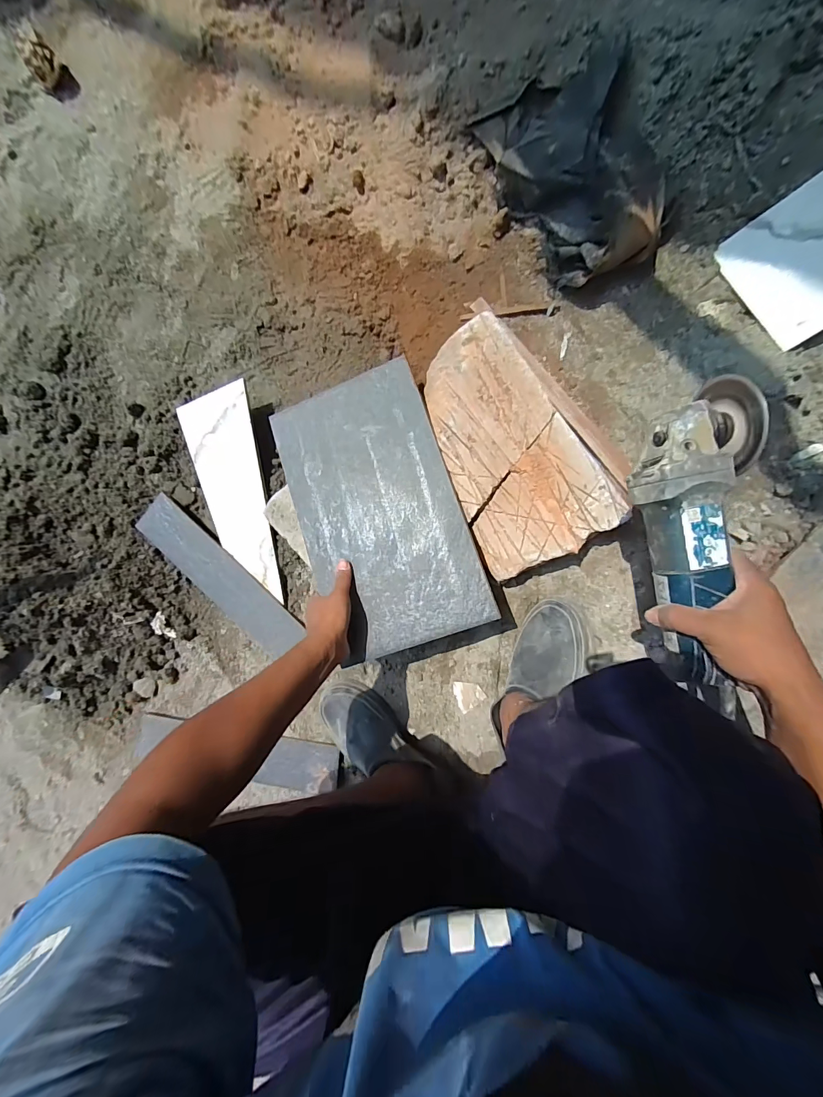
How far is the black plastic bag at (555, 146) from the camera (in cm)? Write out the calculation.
Endpoints: (534, 79), (615, 270)
Physical span: about 28.3 cm
Span in the image = sqrt((615 - 534)^2 + (270 - 79)^2) = 207 px
Focal length: about 400 px
Distance = focal length * physical span / span in the image = 400 * 28.3 / 207 = 54.7 cm
